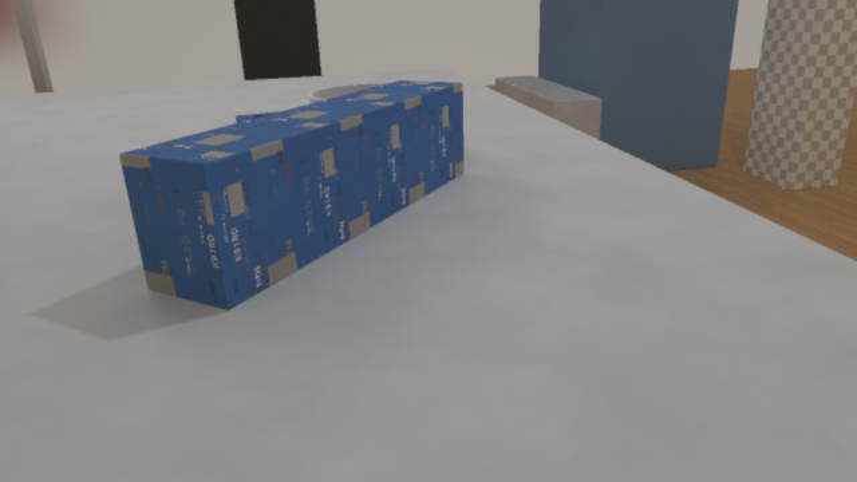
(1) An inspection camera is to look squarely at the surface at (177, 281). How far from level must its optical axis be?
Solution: about 0 deg
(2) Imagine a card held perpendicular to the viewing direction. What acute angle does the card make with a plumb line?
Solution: about 21 deg
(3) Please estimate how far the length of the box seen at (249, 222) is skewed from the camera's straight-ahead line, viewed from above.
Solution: about 29 deg
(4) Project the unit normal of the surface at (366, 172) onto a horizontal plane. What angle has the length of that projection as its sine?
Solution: about 90 deg
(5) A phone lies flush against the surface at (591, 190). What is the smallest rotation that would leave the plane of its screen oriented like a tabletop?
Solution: about 0 deg
